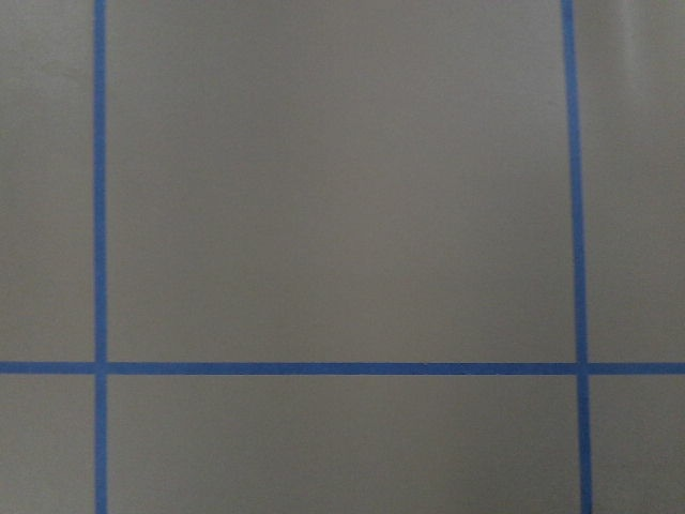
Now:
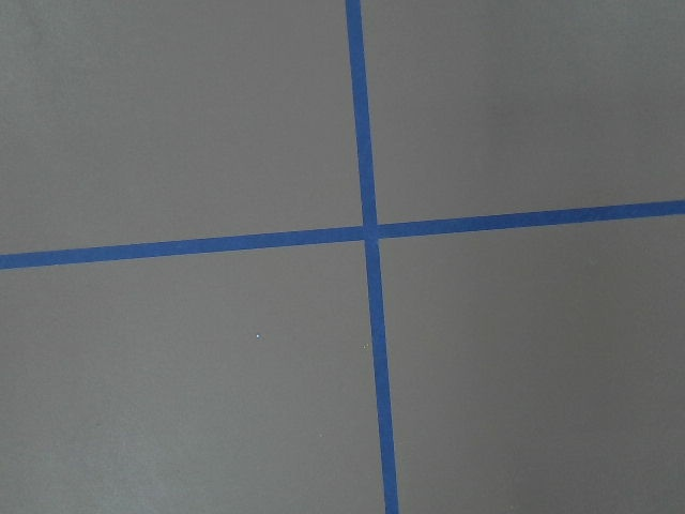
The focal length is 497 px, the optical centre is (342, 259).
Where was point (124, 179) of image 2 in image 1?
out of view
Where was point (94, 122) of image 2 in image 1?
out of view
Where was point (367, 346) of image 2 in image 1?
[88, 469]
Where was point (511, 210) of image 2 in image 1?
[217, 360]
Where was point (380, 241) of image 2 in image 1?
[106, 379]
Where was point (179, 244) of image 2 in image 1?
out of view
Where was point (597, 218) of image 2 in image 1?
[290, 372]
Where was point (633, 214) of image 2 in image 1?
[320, 370]
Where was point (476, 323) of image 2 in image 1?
[183, 456]
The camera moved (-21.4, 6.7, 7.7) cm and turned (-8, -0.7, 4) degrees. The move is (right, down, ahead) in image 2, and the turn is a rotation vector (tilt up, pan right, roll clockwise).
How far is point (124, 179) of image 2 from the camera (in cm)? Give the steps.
Same point in image 1: out of view, so can't triangulate
Estimated depth ≈ 34.6 cm
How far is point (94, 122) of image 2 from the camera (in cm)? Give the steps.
Same point in image 1: out of view, so can't triangulate
Estimated depth ≈ 34.3 cm
